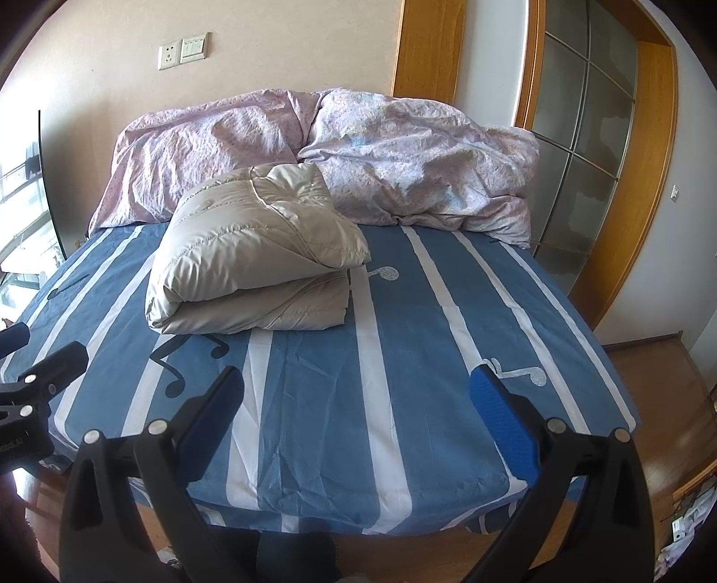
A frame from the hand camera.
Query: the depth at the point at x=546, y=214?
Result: 106.1 centimetres
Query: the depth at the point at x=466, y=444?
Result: 22.9 centimetres
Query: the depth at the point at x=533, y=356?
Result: 33.0 centimetres
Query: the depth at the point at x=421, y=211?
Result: 59.6 centimetres
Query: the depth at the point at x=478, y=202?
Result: 56.4 centimetres
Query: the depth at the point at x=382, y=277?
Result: 44.1 centimetres
